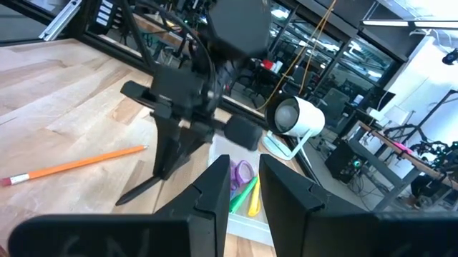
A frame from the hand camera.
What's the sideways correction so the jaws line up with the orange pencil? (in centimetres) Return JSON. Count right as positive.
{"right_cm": -22.7}
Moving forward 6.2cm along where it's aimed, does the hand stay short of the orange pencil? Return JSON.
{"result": true}
